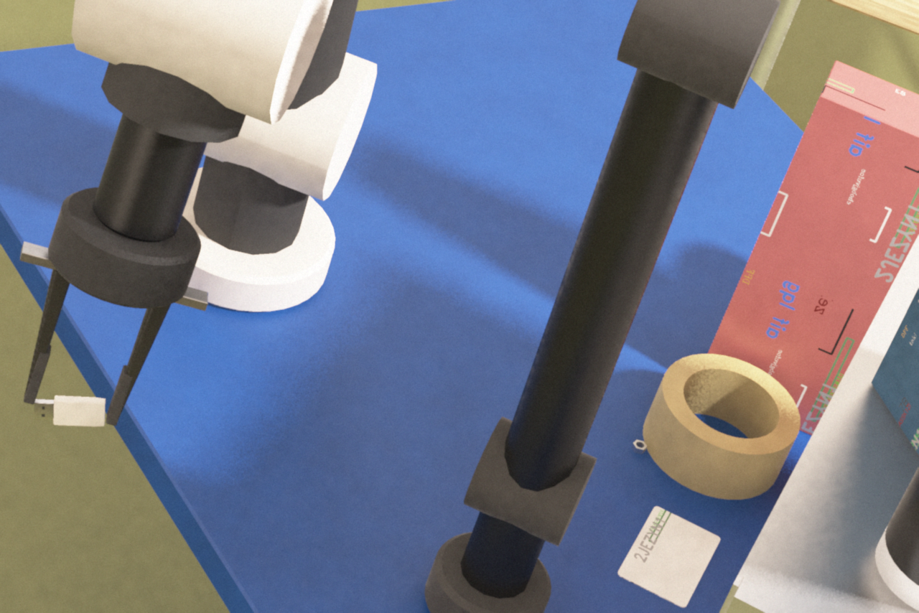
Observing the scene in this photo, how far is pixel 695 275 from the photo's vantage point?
79.70 inches

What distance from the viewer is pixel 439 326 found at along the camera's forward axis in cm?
188.5

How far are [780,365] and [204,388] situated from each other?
448mm

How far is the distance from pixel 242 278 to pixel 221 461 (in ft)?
0.549

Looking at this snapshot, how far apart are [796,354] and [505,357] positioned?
22.4 centimetres

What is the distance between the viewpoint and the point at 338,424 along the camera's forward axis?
69.67 inches

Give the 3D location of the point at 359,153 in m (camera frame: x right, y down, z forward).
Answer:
(-0.084, -0.128, 2.030)

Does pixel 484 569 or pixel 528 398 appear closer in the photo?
pixel 528 398

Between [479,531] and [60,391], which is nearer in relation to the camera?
[479,531]

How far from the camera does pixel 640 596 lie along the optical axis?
1.716 metres

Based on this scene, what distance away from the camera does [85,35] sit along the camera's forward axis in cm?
132.1

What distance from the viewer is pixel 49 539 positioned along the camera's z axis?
8.003 ft

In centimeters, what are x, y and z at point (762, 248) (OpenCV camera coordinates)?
(22.7, -4.3, 182.3)

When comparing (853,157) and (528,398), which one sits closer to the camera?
(528,398)

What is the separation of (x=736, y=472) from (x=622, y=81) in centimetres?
53.8

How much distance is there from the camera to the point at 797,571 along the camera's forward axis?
1.292 meters

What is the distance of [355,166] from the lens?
2015mm
